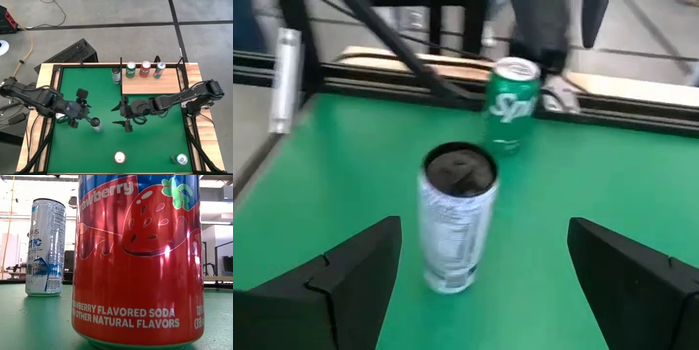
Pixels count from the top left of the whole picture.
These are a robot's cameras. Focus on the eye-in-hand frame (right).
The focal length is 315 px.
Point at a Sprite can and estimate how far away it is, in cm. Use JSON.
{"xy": [510, 102], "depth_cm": 38.4}
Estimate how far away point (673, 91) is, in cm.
60.3
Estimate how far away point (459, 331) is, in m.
0.293
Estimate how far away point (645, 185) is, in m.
0.442
